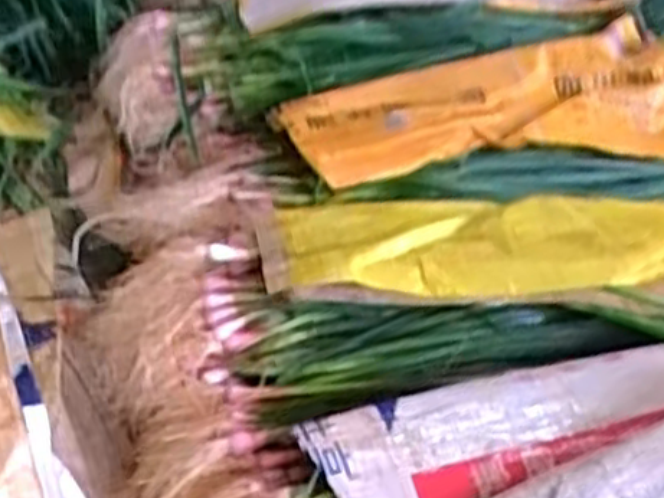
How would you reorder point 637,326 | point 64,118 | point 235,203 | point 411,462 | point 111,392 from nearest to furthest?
point 411,462 → point 637,326 → point 111,392 → point 235,203 → point 64,118

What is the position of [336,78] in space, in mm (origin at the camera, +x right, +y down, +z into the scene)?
(5, -199, 1162)

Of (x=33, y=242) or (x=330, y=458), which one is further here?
(x=33, y=242)

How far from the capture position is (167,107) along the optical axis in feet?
3.864

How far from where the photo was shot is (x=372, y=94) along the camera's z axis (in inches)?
43.02

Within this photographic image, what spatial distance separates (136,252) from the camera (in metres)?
1.055

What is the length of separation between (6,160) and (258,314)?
550 millimetres

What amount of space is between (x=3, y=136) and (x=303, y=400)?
0.686 metres

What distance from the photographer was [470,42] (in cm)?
114.0

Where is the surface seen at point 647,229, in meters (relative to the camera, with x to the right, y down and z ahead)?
(0.264, -0.016, 0.847)

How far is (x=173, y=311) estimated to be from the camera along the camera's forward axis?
2.726ft

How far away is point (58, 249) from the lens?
1.076 metres

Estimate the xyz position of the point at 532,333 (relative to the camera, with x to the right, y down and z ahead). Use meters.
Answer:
(0.160, 0.068, 0.803)

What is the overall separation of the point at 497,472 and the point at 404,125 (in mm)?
475

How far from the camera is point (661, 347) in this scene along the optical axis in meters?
0.721

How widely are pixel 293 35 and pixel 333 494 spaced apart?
2.148 ft

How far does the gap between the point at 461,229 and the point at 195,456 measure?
29.3cm

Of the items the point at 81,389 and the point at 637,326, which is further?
the point at 81,389

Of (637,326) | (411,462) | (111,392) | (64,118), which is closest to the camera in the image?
(411,462)

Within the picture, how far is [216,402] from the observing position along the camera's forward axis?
2.588 feet

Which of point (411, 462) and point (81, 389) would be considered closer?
point (411, 462)

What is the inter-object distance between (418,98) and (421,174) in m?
0.124

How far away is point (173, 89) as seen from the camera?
119.1 centimetres
